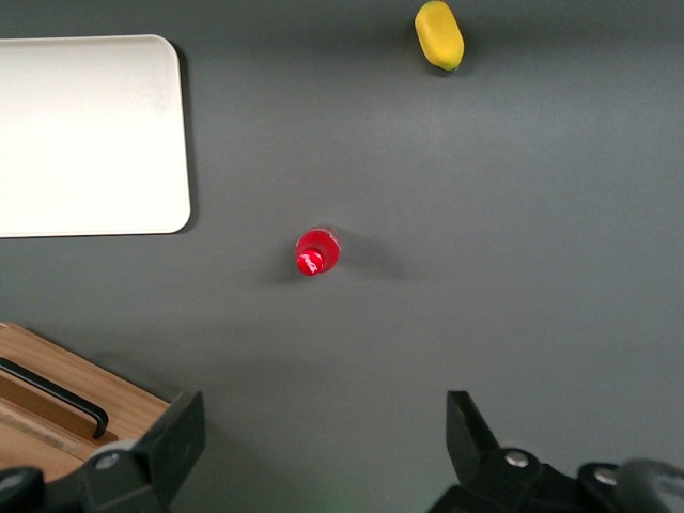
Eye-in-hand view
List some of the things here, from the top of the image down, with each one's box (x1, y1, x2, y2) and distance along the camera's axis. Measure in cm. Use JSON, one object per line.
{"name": "yellow mango", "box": [415, 0, 465, 71], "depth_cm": 49.6}
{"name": "white tray", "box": [0, 35, 190, 237], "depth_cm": 57.5}
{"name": "red bottle", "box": [295, 227, 341, 276], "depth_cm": 43.6}
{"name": "wooden drawer box", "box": [0, 323, 169, 481], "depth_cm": 47.9}

